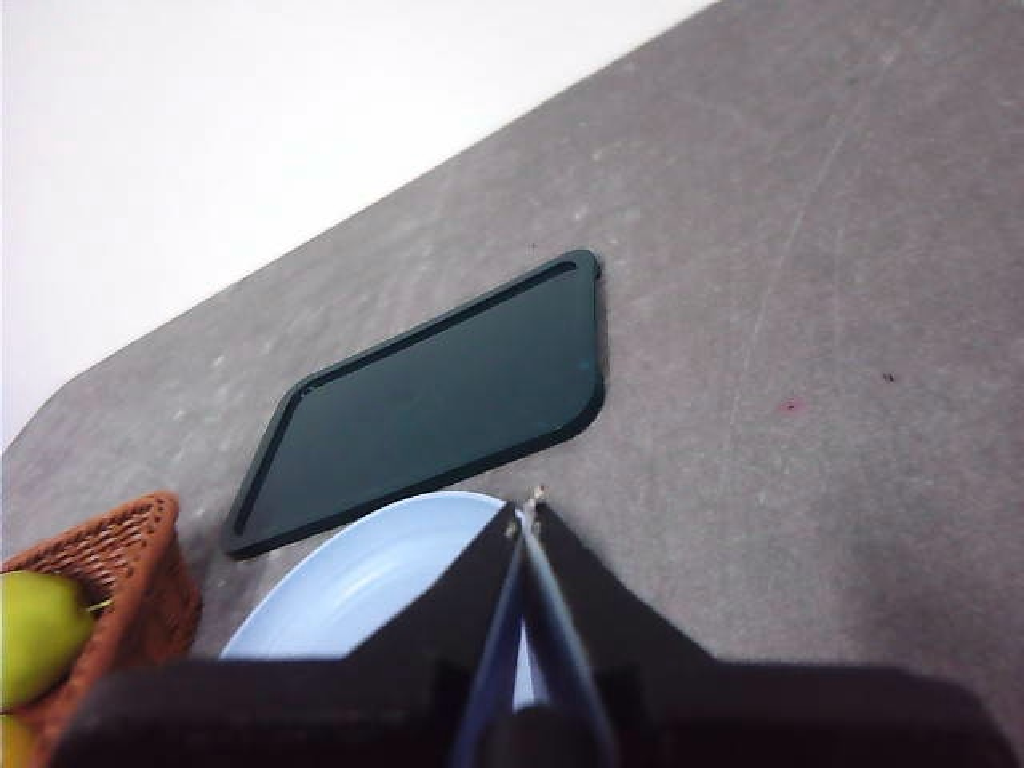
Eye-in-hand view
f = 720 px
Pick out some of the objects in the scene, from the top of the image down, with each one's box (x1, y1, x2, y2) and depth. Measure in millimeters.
- dark green tray: [221, 250, 603, 558], 409 mm
- brown wicker basket: [2, 491, 202, 768], 436 mm
- light blue plate: [221, 491, 504, 659], 352 mm
- yellow fruit: [0, 571, 94, 710], 410 mm

